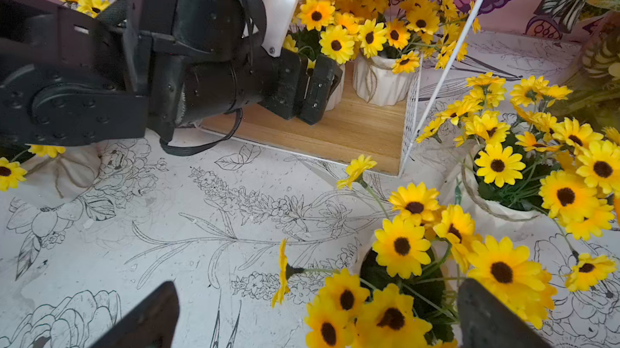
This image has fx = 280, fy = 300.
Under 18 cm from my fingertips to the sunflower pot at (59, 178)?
Nope.
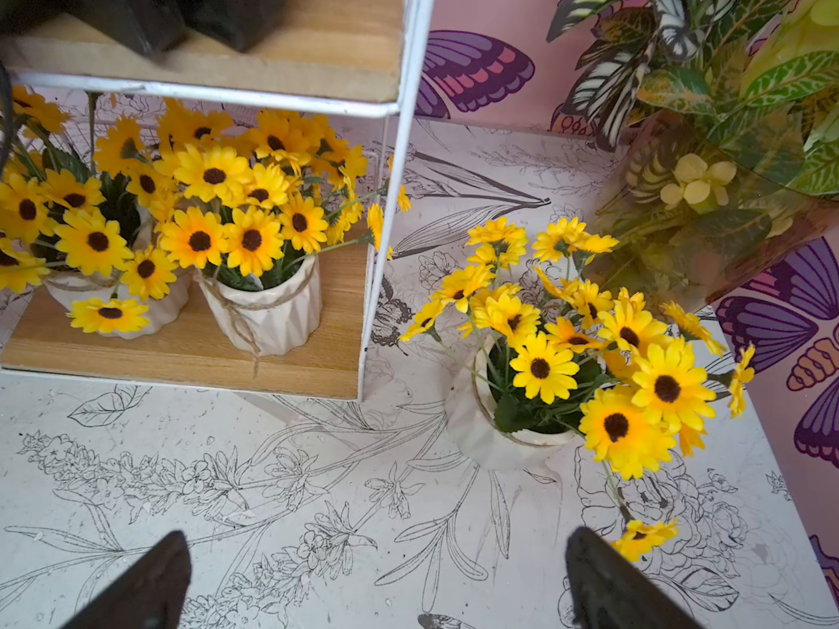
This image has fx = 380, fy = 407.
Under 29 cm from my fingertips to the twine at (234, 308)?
Yep.
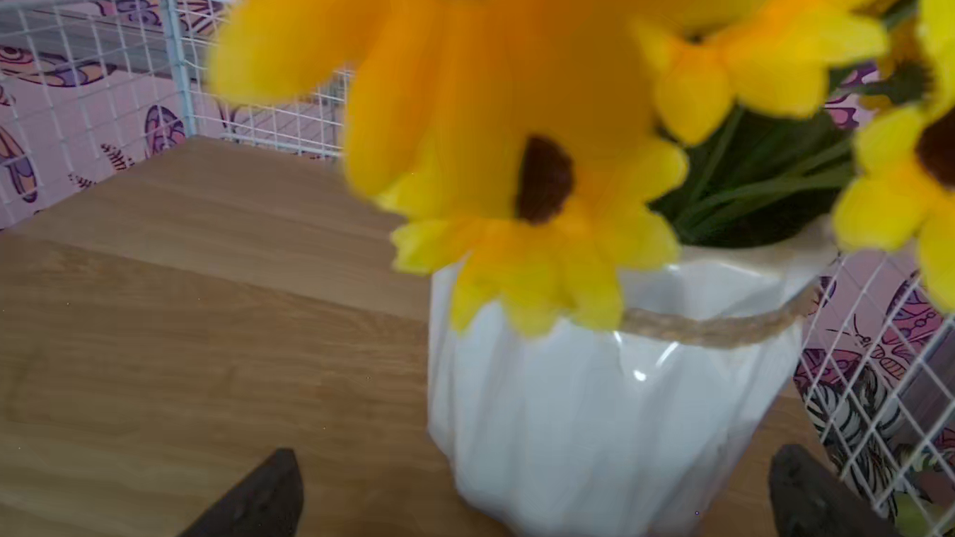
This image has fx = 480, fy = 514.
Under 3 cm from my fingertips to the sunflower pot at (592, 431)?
Yep.
